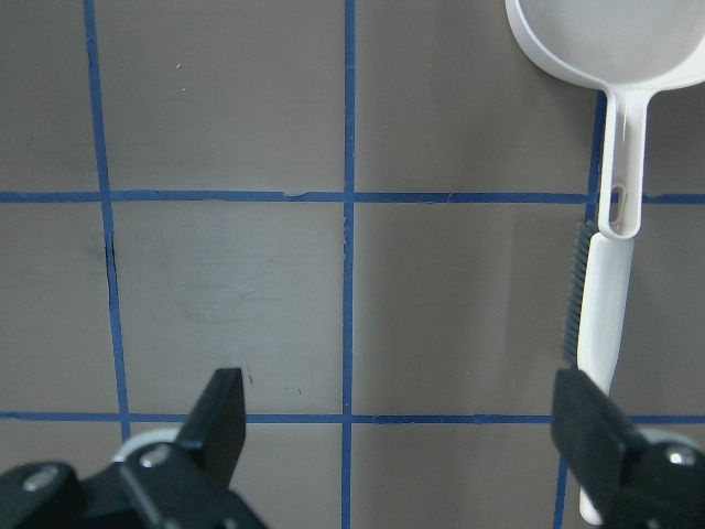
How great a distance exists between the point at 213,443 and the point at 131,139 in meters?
0.456

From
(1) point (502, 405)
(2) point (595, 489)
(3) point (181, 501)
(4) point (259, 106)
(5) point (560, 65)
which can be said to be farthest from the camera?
(1) point (502, 405)

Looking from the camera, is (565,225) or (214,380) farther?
(565,225)

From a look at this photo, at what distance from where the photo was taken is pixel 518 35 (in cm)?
45.5

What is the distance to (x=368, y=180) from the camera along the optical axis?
0.497 m

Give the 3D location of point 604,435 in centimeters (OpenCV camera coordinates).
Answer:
(5.3, 3.7, 10.9)

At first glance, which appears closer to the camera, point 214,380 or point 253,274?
point 214,380

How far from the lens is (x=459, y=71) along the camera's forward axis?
483 millimetres

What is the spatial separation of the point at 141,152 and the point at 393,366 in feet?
1.076

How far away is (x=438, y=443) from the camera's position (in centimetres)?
52.9

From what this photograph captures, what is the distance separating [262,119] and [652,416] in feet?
1.628

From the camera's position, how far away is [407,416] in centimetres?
53.0

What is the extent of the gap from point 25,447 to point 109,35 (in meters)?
0.432

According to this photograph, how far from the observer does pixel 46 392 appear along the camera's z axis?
533mm

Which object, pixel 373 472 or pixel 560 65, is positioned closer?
pixel 560 65

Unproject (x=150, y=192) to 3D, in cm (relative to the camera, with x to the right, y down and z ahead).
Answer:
(-20.3, -7.0, 50.0)

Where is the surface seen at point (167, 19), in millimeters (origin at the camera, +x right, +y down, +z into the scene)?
(-177, -228, 475)

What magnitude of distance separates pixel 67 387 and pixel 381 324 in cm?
33.5

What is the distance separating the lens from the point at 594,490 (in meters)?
0.112

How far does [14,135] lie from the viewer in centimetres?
49.3

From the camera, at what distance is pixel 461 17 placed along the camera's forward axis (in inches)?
18.73

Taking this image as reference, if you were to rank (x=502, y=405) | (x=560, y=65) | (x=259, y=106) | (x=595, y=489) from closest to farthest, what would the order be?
1. (x=595, y=489)
2. (x=560, y=65)
3. (x=259, y=106)
4. (x=502, y=405)

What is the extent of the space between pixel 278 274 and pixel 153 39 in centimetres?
25.2
